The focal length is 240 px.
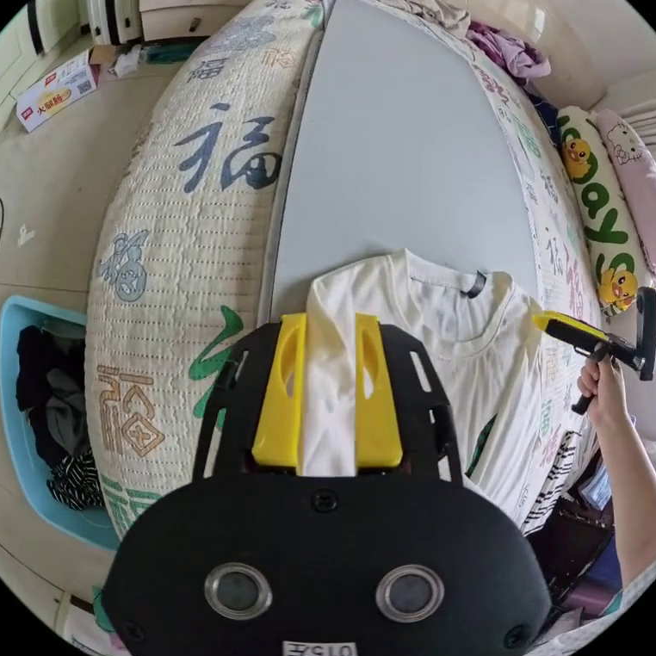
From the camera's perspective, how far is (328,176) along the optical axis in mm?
194

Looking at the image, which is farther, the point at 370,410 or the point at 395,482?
the point at 370,410

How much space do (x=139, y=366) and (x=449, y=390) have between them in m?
0.30

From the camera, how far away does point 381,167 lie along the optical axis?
0.706 feet

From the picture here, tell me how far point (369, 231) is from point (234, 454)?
202 mm

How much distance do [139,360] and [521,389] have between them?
1.609 feet

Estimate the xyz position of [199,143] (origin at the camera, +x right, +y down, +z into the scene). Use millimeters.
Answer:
(-127, -177, 172)

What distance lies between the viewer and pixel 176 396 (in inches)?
6.65

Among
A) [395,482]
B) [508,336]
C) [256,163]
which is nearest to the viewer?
[395,482]

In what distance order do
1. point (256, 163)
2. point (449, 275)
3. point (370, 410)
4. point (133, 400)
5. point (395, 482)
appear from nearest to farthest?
point (395, 482)
point (370, 410)
point (133, 400)
point (256, 163)
point (449, 275)

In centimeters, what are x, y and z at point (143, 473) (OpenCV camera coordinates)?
(-16.2, 13.2, 15.4)

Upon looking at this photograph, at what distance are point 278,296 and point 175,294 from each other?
86 millimetres

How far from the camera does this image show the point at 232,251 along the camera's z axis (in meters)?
0.18

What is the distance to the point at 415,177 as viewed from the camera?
9.12 inches

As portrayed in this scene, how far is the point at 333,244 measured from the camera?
0.20 meters

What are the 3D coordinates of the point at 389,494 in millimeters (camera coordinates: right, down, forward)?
(14, 40, 49)

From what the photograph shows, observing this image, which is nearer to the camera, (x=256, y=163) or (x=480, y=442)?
(x=256, y=163)

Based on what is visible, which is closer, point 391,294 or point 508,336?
point 391,294

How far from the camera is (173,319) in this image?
0.17 meters

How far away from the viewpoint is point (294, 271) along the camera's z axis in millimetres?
183

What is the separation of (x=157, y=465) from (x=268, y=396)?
0.580 ft

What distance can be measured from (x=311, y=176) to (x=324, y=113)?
9.2 centimetres

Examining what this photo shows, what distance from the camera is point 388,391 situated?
0.268 feet
